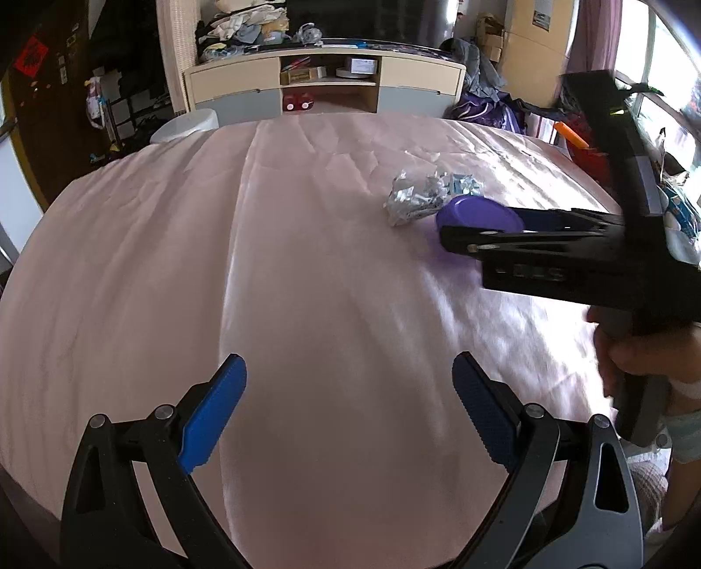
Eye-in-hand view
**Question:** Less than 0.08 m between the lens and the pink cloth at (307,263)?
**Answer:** Nope.

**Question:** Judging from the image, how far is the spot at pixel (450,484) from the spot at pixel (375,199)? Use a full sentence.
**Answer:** The distance from the spot at pixel (450,484) to the spot at pixel (375,199) is 0.215 m.

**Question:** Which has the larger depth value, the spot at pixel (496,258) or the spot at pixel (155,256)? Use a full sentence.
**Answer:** Of the spot at pixel (496,258) and the spot at pixel (155,256), the more distant from the viewpoint is the spot at pixel (155,256).

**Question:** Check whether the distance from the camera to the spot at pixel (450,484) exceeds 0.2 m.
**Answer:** Nope.

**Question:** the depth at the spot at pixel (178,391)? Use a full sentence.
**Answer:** The z-distance from the camera to the spot at pixel (178,391) is 0.116 m.

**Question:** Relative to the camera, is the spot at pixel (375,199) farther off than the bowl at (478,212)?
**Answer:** Yep.

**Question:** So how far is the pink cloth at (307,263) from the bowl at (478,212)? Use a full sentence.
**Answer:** As the crow flies, the pink cloth at (307,263) to the bowl at (478,212) is 0.126 m.

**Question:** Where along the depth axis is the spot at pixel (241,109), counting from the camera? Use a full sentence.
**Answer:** The spot at pixel (241,109) is at a depth of 1.078 m.

